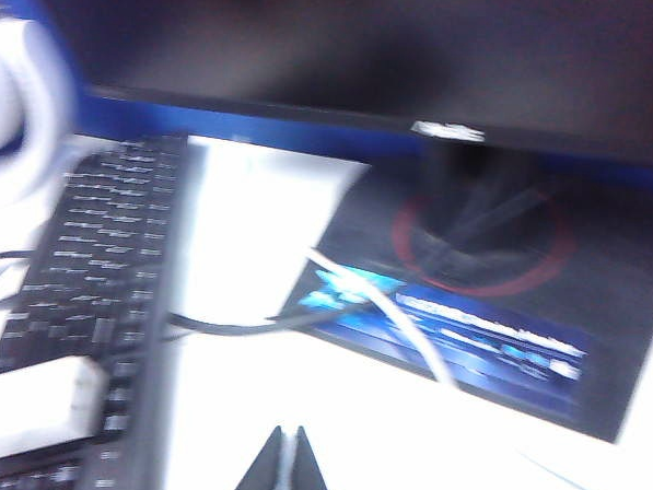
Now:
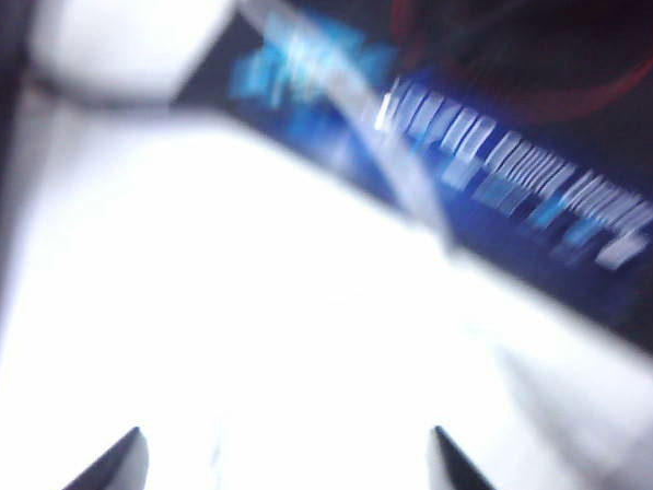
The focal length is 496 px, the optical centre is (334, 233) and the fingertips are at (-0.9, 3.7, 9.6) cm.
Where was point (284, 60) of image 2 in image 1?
[333, 289]
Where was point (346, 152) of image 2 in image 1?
[377, 341]
